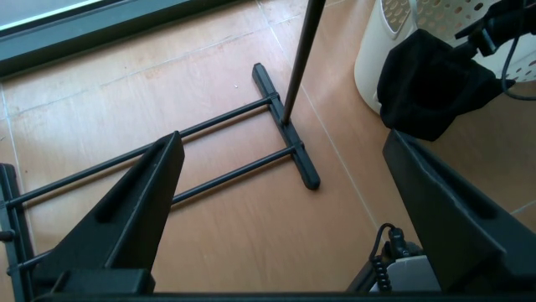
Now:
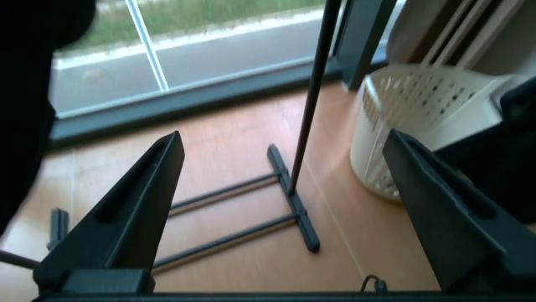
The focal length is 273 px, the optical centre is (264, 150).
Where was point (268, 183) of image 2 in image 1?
[255, 112]
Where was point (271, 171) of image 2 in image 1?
[259, 97]
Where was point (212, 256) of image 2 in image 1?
[195, 203]
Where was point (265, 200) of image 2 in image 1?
[254, 133]
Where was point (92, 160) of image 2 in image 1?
[30, 98]
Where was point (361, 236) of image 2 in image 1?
[368, 168]
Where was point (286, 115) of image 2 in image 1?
[273, 21]
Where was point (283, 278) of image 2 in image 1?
[280, 221]
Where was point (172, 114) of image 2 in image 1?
[123, 29]
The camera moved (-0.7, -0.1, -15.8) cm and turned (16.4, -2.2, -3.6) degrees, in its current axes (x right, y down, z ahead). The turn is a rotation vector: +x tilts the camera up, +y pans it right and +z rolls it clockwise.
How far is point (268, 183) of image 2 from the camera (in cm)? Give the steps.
Match in image 1: (255, 112)
Lens distortion: small
Corrected for the turn = (255, 112) rotated by (-16.4, 2.2, 3.6) degrees = (265, 190)
Disparity in y = 190 − 183 = 7 px, too small to triangulate
Depth ≈ 85.2 cm
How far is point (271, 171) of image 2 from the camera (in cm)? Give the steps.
Match in image 1: (259, 97)
Lens distortion: small
Corrected for the turn = (259, 97) rotated by (-16.4, 2.2, 3.6) degrees = (270, 176)
Disparity in y = 176 − 171 = 5 px, too small to triangulate
Depth ≈ 87.6 cm
